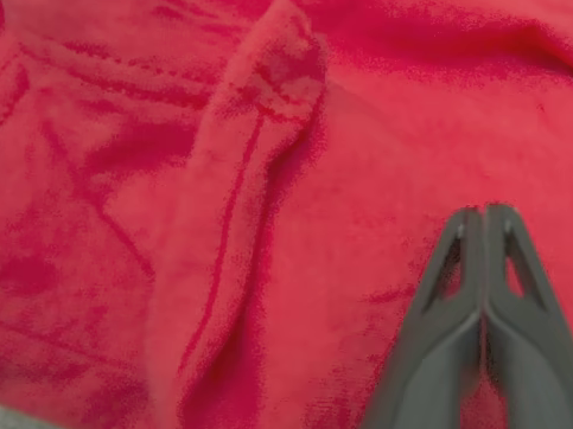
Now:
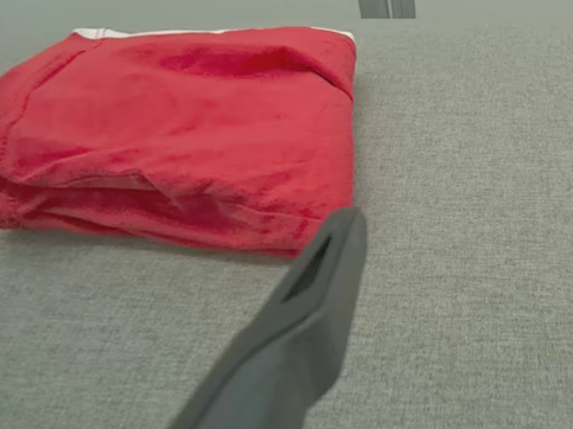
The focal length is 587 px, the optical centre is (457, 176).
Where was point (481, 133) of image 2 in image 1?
out of view
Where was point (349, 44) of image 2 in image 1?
out of view
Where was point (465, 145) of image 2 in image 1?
out of view
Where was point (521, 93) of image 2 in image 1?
out of view
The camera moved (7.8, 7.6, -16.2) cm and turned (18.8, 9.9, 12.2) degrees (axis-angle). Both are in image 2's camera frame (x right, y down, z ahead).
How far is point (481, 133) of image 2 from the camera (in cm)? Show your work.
In image 1: out of view, so can't triangulate
Depth by eye: about 30.8 cm
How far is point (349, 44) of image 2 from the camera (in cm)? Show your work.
In image 1: out of view, so can't triangulate
Depth by eye: about 33.8 cm
